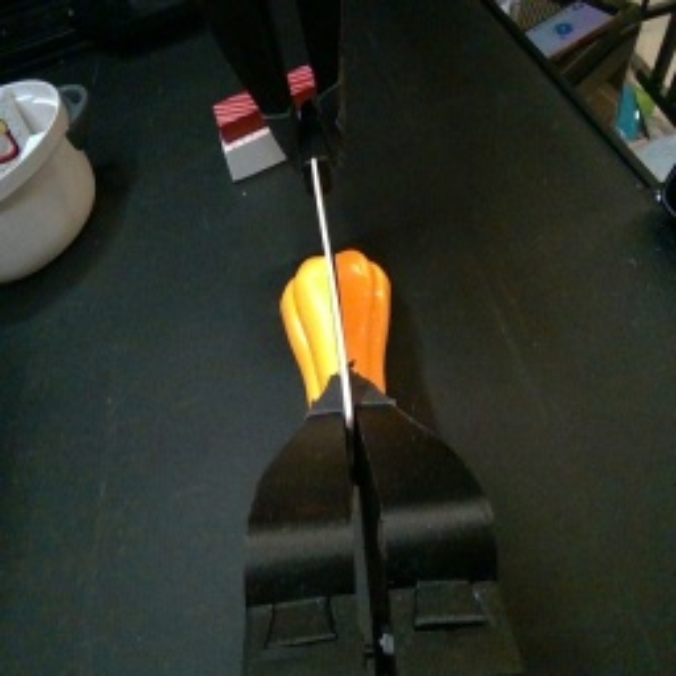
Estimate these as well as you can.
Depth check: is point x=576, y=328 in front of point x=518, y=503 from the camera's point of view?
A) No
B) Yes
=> A)
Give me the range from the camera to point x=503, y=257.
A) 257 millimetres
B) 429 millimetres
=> A)
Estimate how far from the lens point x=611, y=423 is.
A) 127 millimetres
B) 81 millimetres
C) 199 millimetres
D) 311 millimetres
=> C)
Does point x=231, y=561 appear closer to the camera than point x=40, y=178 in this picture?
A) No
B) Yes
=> B)
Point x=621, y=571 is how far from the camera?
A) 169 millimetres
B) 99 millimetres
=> A)
